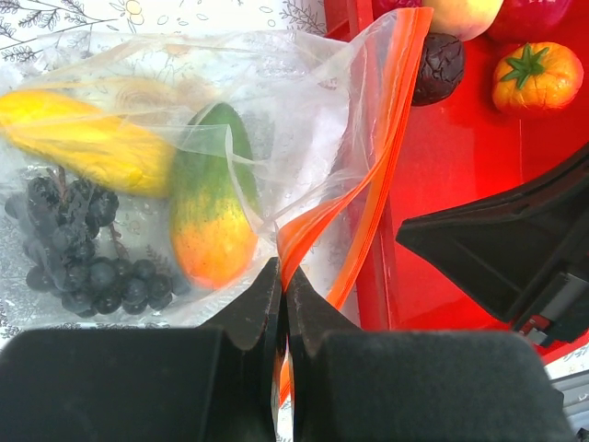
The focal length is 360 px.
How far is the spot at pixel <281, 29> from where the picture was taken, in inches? 12.3 inches
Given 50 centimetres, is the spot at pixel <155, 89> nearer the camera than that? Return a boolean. True
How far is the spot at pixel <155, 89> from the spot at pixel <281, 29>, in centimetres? 12.1 centimetres
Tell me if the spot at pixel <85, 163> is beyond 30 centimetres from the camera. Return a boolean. False
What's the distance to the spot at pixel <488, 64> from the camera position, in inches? 15.8 inches
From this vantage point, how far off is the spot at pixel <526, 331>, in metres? 0.183 metres
